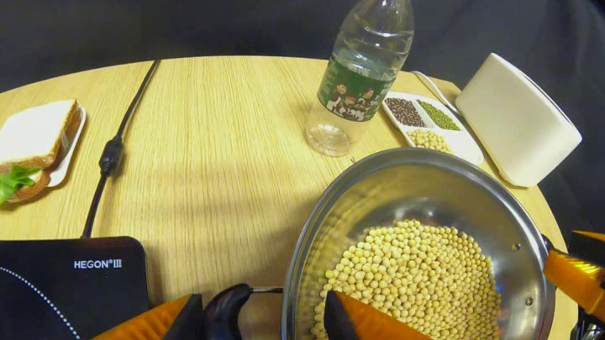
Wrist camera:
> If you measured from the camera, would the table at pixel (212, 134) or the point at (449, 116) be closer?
the table at pixel (212, 134)
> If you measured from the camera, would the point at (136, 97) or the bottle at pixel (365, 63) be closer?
the bottle at pixel (365, 63)
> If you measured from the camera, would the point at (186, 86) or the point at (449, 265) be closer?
the point at (449, 265)
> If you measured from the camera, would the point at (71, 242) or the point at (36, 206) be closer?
the point at (71, 242)
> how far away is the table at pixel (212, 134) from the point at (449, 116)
14.9in
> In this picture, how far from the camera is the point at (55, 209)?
6.4in
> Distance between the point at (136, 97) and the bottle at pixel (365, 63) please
10.1in
